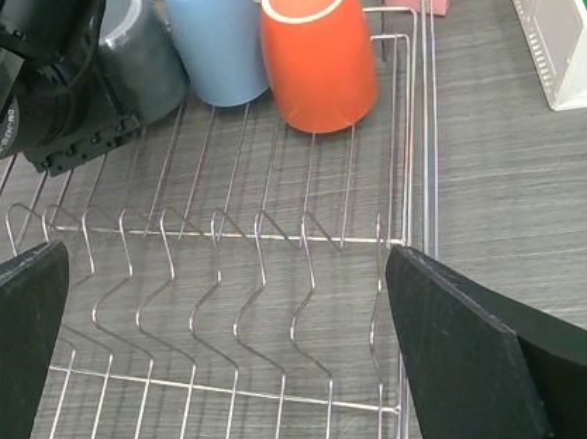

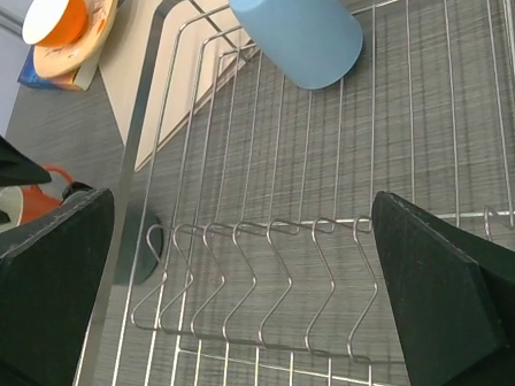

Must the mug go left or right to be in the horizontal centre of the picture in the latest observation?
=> Right
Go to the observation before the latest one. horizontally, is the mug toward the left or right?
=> Left
